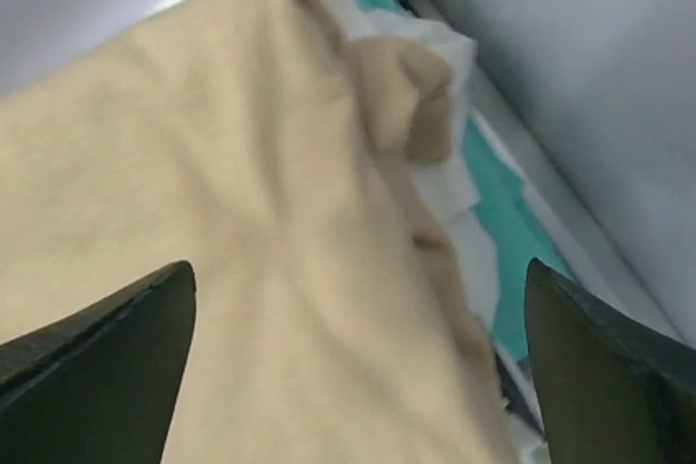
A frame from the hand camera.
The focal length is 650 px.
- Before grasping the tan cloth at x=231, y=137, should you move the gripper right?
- no
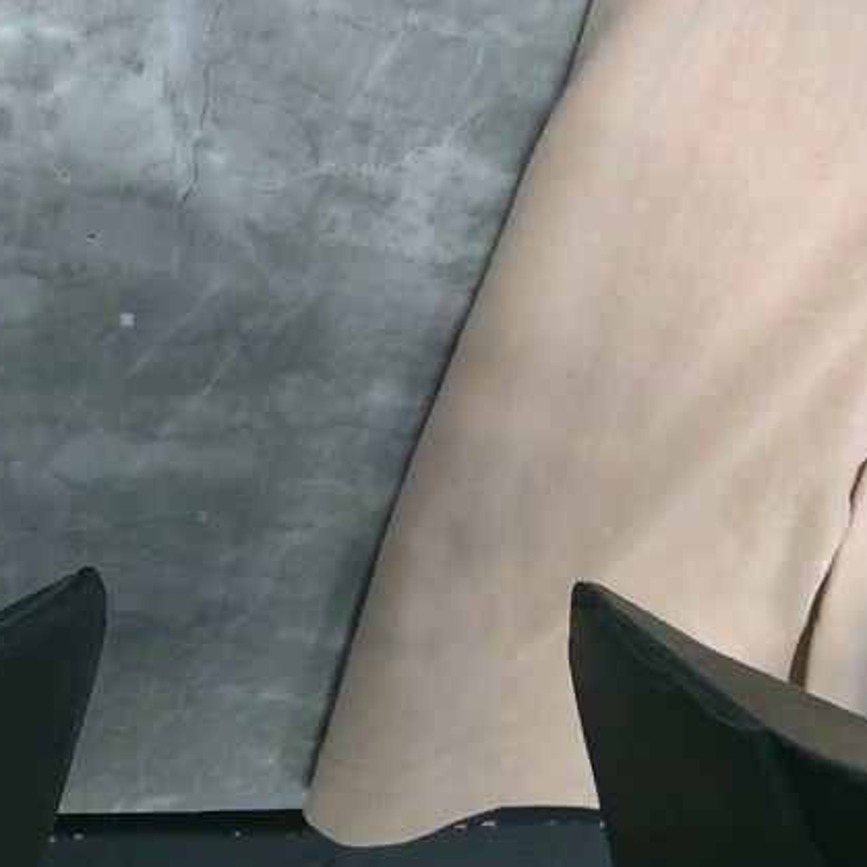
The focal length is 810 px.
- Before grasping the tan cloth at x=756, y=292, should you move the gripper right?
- yes
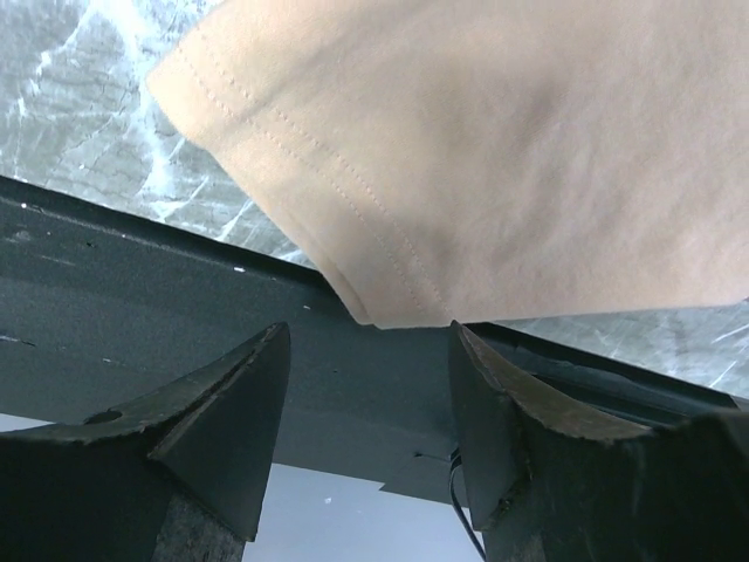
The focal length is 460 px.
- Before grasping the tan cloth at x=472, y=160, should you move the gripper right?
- yes
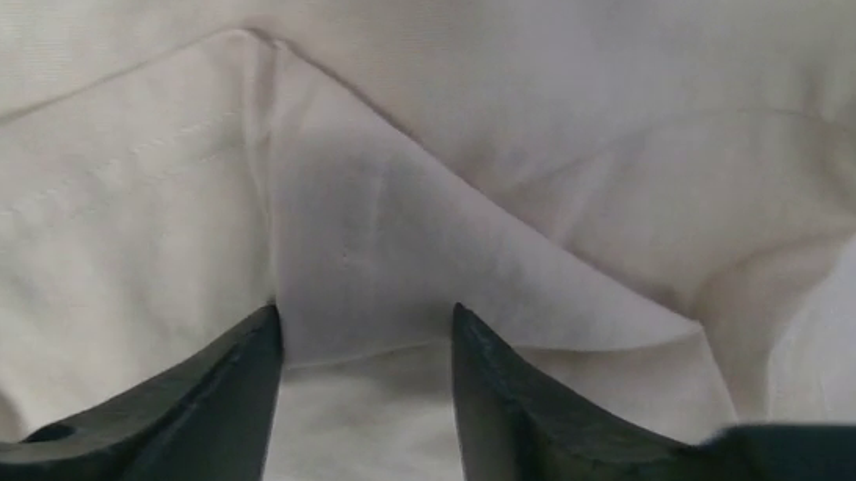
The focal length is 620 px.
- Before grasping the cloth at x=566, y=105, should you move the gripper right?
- yes
